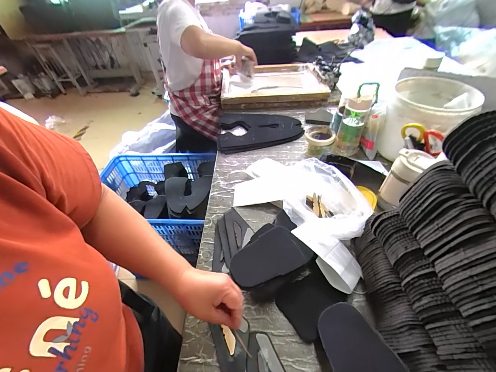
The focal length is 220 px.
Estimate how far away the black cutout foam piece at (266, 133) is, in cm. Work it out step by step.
Endpoints: (220, 133), (304, 133)
True size ≈ 32.9 cm
Apparent size = 304 − 220 = 84 px
Depth = focal length × true size ÷ apparent size = 220 × 32.9 ÷ 84 = 86.2 cm
